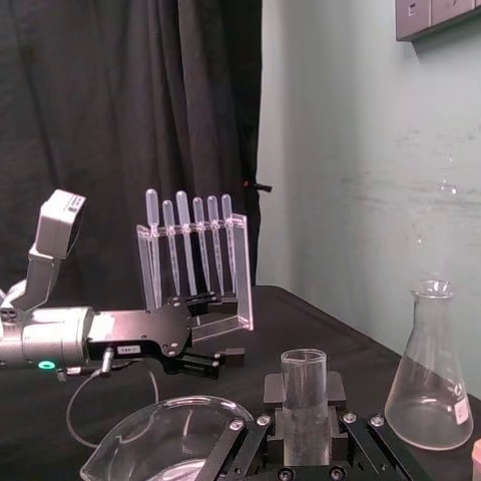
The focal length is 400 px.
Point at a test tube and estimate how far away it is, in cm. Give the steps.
Position in the image: (304, 400)
Opposite edges: (282, 408), (328, 406)
Apparent size = √((328 - 282)² + (408 - 406)²) = 46 px
Physical size ≈ 1.7 cm
Distance from the camera = focal length · physical size / apparent size = 400 · 1.7 / 46 = 14.8 cm
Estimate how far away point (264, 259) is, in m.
1.559
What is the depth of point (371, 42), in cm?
85.4
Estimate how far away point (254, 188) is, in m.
1.241
